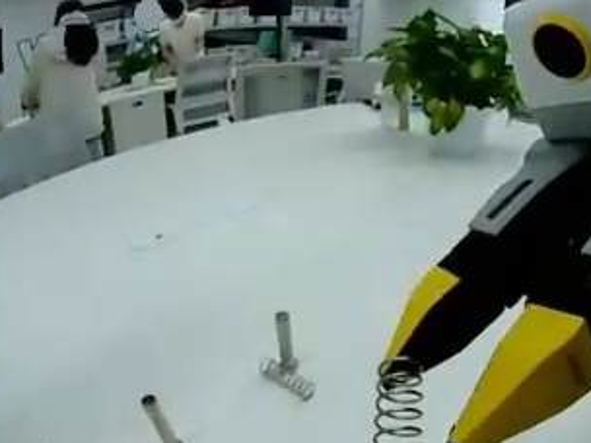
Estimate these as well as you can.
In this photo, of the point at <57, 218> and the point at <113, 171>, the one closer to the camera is the point at <57, 218>.
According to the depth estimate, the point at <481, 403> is 0.096 metres from the camera.
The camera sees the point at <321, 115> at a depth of 1.324 metres.
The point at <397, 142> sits 0.982 metres from the camera.
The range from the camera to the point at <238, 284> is 0.463 metres.
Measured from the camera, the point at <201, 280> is 0.475 metres away.
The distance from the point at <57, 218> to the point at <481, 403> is 0.809 metres.
